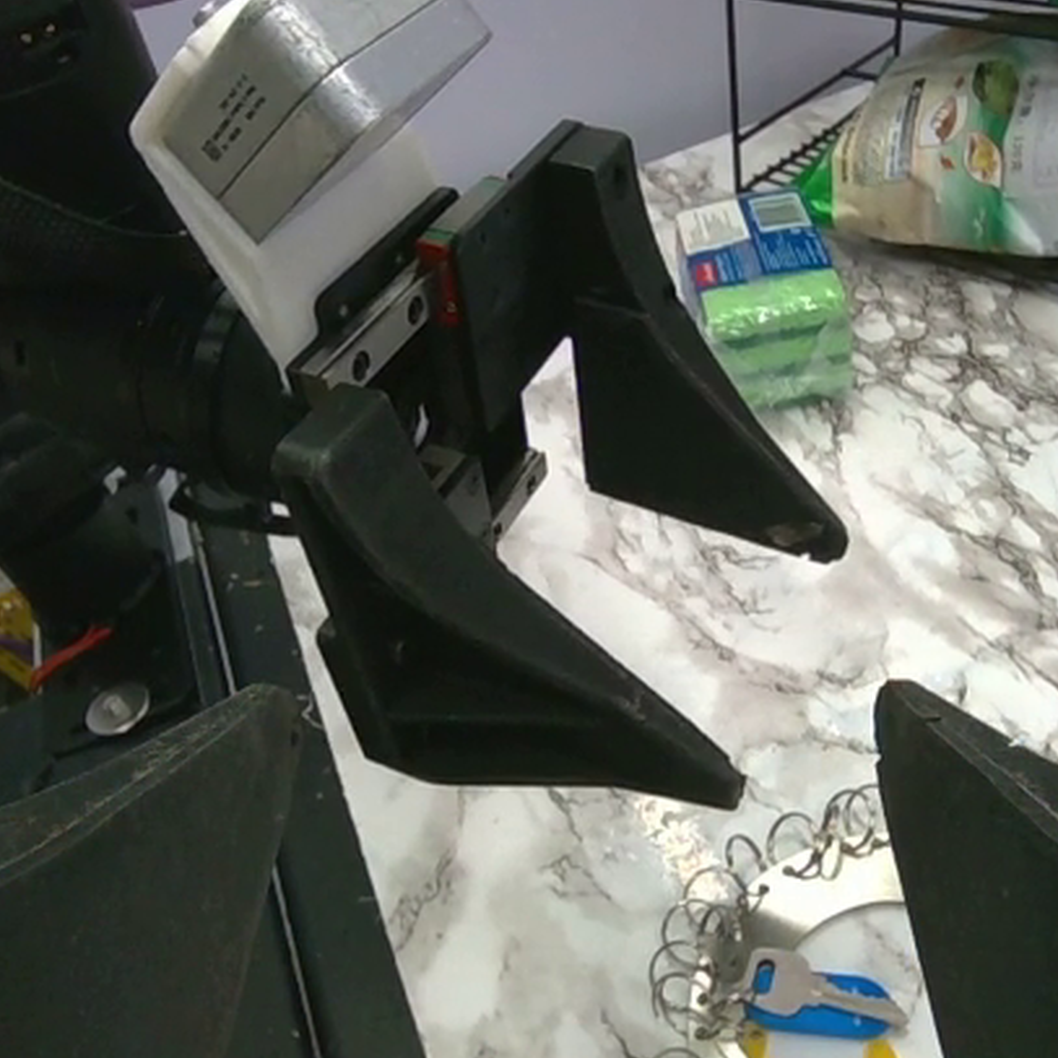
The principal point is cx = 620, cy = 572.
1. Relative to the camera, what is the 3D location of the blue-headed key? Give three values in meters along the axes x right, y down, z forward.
(0.055, 0.139, 0.332)
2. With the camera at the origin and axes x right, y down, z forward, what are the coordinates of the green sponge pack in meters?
(0.072, -0.149, 0.524)
